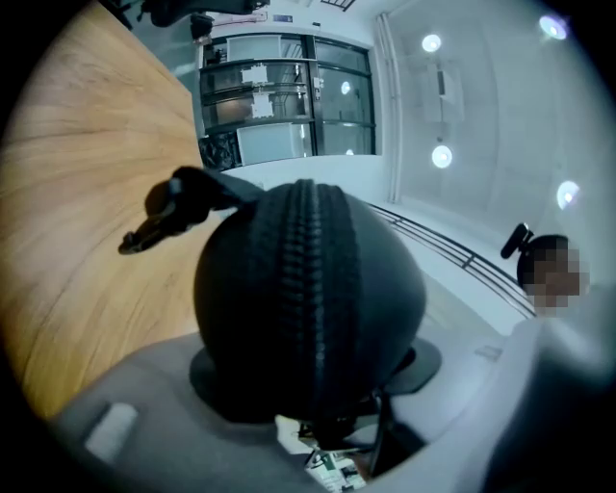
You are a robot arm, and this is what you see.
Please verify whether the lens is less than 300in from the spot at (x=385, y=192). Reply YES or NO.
YES.
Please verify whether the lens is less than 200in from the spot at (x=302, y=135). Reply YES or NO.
YES.
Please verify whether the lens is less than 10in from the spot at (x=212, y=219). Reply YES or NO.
NO.
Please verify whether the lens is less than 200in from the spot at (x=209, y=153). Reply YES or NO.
YES.
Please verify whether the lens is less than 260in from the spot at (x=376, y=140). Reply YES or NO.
YES.
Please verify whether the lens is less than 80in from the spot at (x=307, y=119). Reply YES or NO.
NO.
